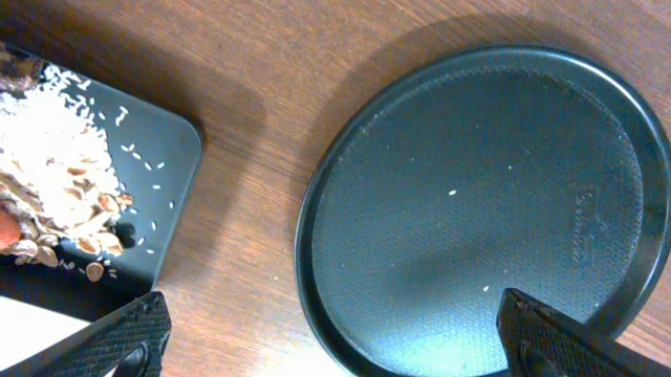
Q: Work out how far the spot at (362,200) is from the camera's viewpoint. Tell me briefly.
A: Maybe 0.312 metres.
Q: From the camera's viewpoint, is the spot at (143,62) closer in than the spot at (300,346)? Answer yes or no.
A: Yes.
Q: Where along the depth axis is the spot at (369,276), counting from the camera? Tell me briefly.
A: I'd estimate 0.333 metres.
Q: How far into the scene is the spot at (207,312), counting from the camera? Tell me briefly.
A: I'd say 0.328 metres.
Q: How far back from the lens is the spot at (47,227)? Tell me briefly.
A: Close to 0.282 metres.
